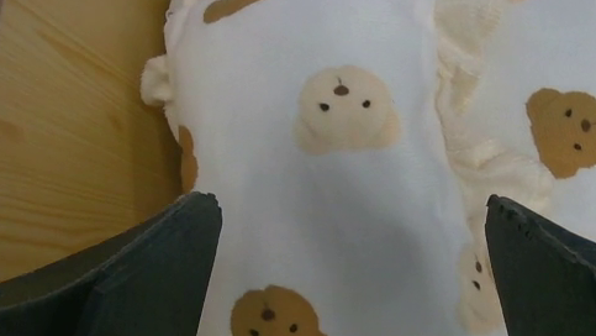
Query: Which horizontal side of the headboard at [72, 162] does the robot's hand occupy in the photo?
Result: right
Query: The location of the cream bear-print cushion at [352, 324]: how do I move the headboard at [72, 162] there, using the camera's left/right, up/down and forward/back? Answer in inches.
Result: right: 4.4 in, down: 2.2 in, back: 0.9 in
